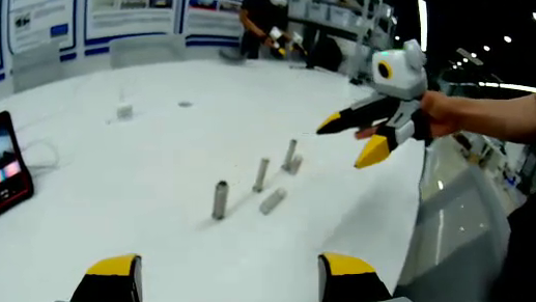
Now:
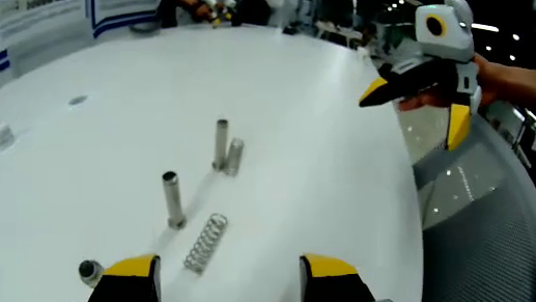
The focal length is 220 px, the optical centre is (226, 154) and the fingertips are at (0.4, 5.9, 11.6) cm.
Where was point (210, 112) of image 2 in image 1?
[285, 138]
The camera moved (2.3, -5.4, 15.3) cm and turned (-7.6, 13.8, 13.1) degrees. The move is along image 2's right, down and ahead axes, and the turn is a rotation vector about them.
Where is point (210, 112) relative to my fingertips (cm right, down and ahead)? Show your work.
Match in image 1: (285, 138)
Lens distortion: too large to triangulate
Depth ≈ 33.7 cm
Right of the camera ≈ -2.4 cm
Down from the camera ≈ -6.6 cm
From the fingertips = (right, down, depth) − fingertips = (-2.4, -6.6, 33.7) − (0.4, 5.9, 11.6) = (-2.8, -12.5, 22.1) cm
Is that point where the fingertips would close? no
